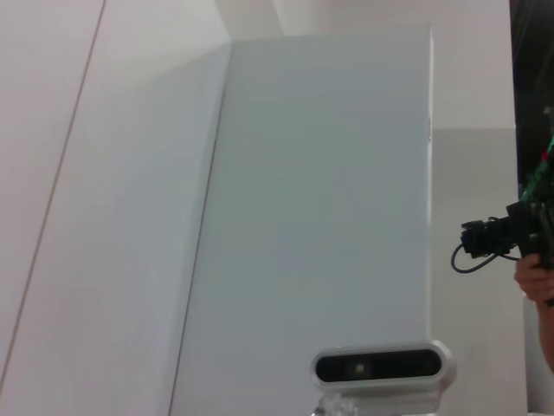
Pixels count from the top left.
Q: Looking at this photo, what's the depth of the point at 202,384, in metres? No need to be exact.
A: 0.83m
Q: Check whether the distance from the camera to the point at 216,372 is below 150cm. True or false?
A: true
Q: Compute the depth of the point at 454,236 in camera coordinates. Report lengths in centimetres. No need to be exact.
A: 200cm
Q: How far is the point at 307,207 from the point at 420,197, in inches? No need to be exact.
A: 7in
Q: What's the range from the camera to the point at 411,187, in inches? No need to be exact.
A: 35in
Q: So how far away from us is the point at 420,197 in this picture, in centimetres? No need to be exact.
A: 89cm
